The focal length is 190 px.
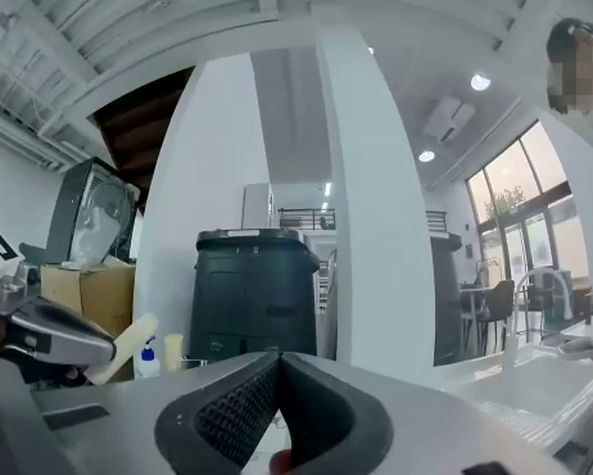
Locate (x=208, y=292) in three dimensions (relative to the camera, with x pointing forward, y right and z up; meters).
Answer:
(0.745, -0.370, -0.227)

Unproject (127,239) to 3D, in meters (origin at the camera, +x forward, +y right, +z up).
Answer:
(1.391, -1.514, 0.018)

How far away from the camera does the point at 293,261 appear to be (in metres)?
0.802

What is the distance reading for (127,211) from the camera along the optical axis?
4.612ft

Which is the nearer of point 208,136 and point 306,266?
point 306,266

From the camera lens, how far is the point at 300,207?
21.468 ft

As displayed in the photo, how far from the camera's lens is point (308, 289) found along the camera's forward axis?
0.812m

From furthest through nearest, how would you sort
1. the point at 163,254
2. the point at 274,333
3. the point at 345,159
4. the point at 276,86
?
the point at 276,86, the point at 163,254, the point at 274,333, the point at 345,159

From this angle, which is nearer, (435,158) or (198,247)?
(198,247)

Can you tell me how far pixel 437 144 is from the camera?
192.16 inches

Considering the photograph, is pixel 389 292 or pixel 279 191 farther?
pixel 279 191

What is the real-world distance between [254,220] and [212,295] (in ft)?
4.410

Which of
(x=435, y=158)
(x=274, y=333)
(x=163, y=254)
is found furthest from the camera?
(x=435, y=158)

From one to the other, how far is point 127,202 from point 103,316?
4.400 feet

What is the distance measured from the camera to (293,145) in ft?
15.872

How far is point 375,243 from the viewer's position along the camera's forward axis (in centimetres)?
44.7

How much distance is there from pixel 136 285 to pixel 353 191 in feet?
3.046

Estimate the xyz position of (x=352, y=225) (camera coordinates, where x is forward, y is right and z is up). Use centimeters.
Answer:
(46.2, 13.4, 3.0)

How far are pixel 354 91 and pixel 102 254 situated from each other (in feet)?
6.120

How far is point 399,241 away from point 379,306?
0.528 ft

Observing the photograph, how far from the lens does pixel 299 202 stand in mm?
6382

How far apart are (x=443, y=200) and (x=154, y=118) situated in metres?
6.896

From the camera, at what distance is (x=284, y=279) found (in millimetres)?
767
